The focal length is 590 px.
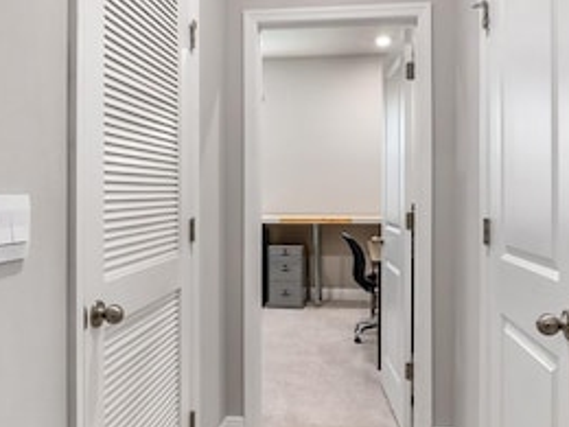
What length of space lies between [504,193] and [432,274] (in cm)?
99

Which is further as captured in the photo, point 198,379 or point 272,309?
point 272,309

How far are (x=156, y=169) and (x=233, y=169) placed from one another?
36.2 inches

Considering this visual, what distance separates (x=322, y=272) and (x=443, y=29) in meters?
4.29

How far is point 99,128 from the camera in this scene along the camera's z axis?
1.45 meters

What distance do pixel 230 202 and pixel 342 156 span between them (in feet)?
13.0

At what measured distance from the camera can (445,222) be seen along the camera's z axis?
2728 millimetres

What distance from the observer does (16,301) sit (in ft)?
3.71

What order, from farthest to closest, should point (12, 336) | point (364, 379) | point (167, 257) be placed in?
point (364, 379), point (167, 257), point (12, 336)

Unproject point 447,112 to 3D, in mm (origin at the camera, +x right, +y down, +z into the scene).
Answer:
(745, -464, 2699)

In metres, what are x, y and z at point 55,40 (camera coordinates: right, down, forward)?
(-0.49, -0.37, 1.26)

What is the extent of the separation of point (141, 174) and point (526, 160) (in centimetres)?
109

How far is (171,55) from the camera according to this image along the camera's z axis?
201 cm

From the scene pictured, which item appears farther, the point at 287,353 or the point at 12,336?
the point at 287,353

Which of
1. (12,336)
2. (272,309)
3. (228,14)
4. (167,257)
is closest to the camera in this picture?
(12,336)

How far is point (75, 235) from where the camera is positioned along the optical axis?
1.33m

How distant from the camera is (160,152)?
1928mm

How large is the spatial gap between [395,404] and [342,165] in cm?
374

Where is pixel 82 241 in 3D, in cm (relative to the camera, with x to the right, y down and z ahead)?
(-46, 6, 135)

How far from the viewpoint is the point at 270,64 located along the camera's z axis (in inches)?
263

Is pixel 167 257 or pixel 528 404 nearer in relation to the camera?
pixel 528 404

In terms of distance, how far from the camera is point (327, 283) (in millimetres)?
6739

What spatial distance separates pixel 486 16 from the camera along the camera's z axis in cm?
201
